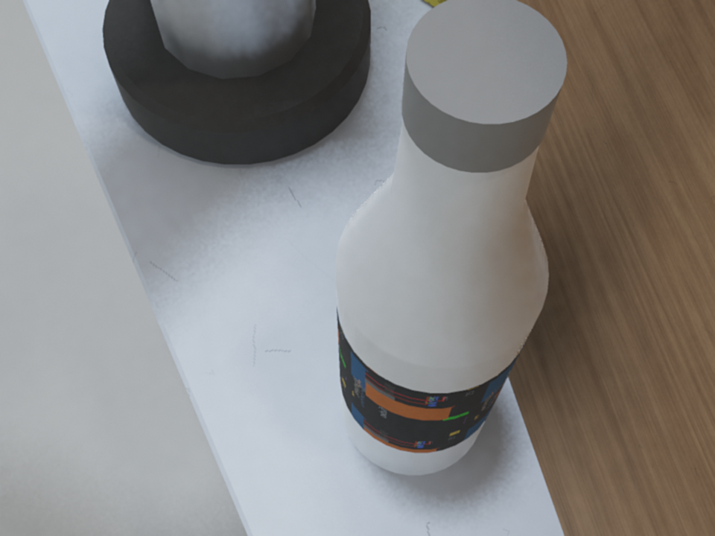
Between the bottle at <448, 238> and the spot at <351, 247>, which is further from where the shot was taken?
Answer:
The spot at <351, 247>
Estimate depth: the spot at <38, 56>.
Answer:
53.9 inches
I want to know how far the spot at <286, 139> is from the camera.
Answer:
16.1 inches
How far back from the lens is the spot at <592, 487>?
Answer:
12.0 inches
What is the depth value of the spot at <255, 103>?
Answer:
15.7 inches
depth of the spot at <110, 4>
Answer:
16.6 inches
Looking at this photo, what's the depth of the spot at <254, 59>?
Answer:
15.5 inches
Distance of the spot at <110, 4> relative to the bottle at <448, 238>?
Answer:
11.2 inches
